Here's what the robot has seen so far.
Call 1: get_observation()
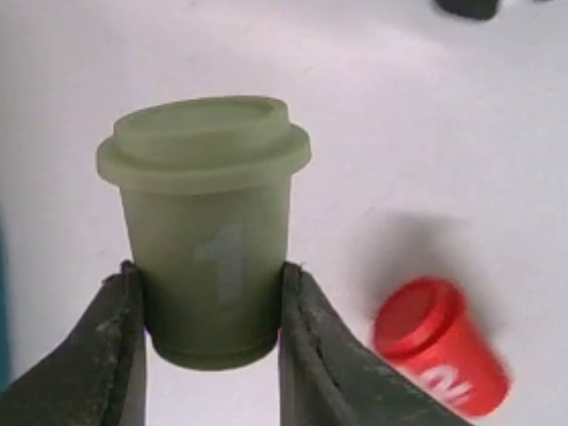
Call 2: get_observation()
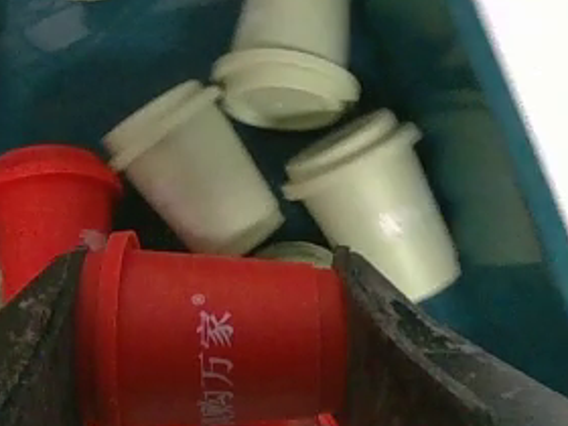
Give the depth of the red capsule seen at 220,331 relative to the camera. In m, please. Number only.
0.13
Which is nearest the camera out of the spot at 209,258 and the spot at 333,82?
spot at 209,258
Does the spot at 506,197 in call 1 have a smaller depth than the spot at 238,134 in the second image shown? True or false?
false
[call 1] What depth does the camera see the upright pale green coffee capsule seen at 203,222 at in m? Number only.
0.12
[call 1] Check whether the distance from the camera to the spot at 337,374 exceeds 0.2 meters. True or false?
false
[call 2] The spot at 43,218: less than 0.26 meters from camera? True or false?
true
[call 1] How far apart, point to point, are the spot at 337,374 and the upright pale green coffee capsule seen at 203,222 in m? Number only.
0.03
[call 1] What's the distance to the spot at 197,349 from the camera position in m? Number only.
0.13
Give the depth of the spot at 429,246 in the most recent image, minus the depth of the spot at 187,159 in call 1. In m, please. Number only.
0.08
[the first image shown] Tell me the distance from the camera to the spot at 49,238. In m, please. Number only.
0.27
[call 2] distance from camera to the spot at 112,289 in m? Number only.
0.13
